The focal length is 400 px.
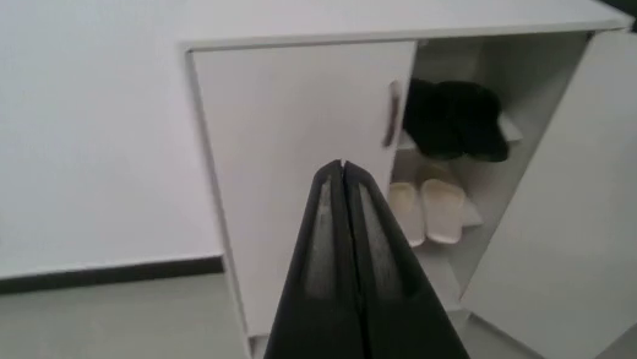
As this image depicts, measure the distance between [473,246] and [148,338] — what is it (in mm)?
890

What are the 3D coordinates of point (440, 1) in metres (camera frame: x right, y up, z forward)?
(0.168, 0.245, 0.562)

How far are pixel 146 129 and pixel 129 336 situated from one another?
0.601 metres

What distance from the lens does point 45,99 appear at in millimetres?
790

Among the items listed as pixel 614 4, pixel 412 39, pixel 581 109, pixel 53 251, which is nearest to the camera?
pixel 412 39

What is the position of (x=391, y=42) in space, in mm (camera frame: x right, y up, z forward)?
(89, 168, 498)

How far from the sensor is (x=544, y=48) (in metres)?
0.672

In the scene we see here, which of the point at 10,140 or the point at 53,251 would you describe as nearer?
the point at 10,140

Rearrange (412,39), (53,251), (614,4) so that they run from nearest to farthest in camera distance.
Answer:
(412,39) < (614,4) < (53,251)

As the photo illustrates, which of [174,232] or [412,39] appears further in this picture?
[174,232]

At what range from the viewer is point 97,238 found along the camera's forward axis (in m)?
1.059

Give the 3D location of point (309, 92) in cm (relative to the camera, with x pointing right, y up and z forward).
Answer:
(-1.2, 11.2, 51.9)

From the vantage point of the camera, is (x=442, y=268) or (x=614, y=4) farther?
(x=442, y=268)

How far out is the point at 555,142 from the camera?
661 millimetres

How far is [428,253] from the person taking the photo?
1105 mm

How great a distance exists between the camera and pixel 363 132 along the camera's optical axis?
1.910ft

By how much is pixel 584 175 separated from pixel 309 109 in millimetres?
471

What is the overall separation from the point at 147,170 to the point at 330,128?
56.6 cm

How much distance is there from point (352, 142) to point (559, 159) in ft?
1.186

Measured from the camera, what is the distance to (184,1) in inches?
27.93

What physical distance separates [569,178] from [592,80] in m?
0.170

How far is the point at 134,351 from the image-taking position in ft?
3.450

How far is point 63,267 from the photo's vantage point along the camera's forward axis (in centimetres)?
111.4
